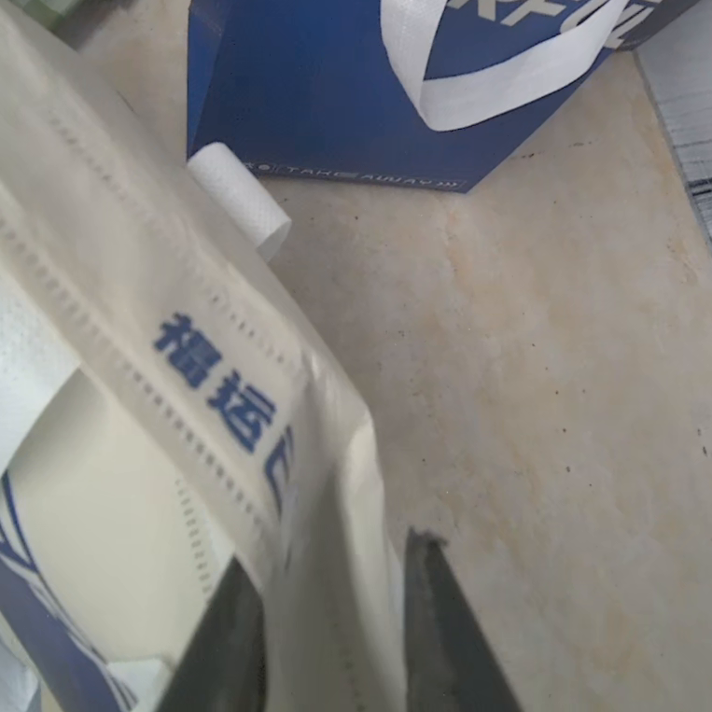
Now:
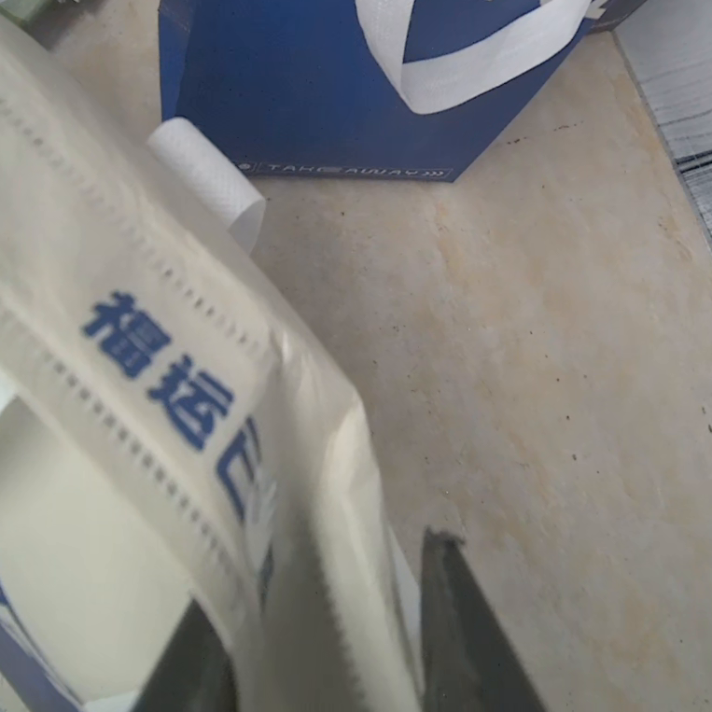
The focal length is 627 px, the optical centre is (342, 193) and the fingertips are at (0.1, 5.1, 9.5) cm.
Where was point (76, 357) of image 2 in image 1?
[150, 368]
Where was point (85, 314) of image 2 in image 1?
[154, 332]
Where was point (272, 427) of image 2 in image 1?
[304, 436]
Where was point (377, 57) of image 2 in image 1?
[398, 75]
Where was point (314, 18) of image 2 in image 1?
[341, 34]
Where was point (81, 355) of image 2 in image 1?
[154, 366]
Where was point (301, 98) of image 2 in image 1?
[323, 108]
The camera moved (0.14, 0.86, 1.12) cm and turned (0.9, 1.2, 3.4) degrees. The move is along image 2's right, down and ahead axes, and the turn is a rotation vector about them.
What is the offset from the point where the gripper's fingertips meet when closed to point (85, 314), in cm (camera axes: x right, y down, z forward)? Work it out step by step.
Same point in image 1: (154, 332)
Lens distortion: small, but non-square pixels can throw off triangulation
Depth ≈ 8.0 cm
Right of the camera = (x - centre x) × depth / focal length = (85 - 342) × 8.0 / 627 = -3.3 cm
Down from the camera = (y - centre y) × depth / focal length = (314 - 193) × 8.0 / 627 = 1.5 cm
From the fingertips = (right, down, depth) - fingertips = (-3.3, 1.5, 8.0) - (0.1, 5.1, 9.5) = (-3.4, -3.6, -1.5) cm
Between the fingers? no
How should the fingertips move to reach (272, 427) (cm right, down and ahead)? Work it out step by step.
Same point in image 1: (304, 436)
Lens distortion: small, but non-square pixels can throw off triangulation
Depth ≈ 8.8 cm
Right of the camera ≈ -1.0 cm
Down from the camera ≈ 3.1 cm
From the fingertips = (right, down, depth) - fingertips = (-1.0, 3.1, 8.8) - (0.1, 5.1, 9.5) = (-1.1, -2.0, -0.7) cm
Between the fingers? no
